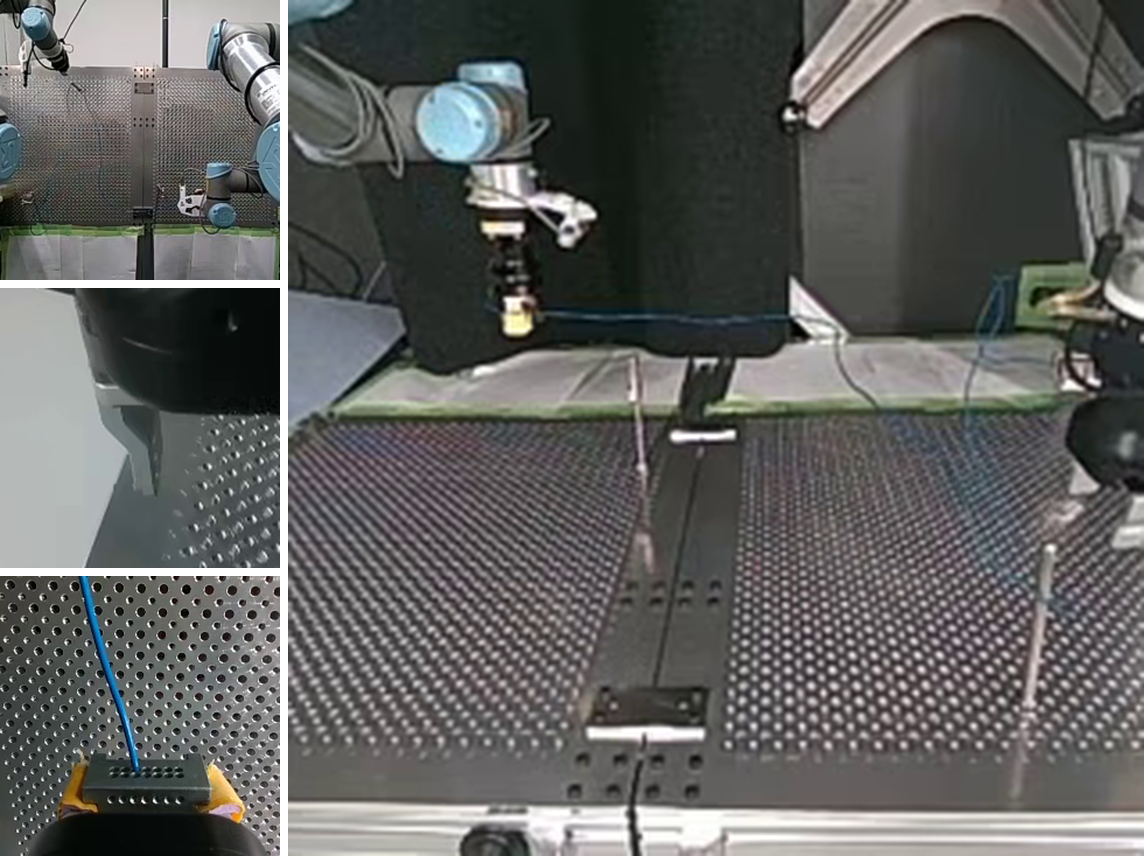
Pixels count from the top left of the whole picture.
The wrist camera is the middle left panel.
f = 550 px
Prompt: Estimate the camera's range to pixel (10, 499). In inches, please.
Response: Around 15.9 in.

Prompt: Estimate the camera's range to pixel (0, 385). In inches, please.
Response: Around 19.7 in.

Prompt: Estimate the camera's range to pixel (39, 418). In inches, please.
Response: Around 18.7 in.

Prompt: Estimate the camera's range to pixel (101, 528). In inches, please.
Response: Around 14.9 in.

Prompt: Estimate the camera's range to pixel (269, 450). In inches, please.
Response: Around 17.6 in.

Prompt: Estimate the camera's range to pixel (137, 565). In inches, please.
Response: Around 14.2 in.

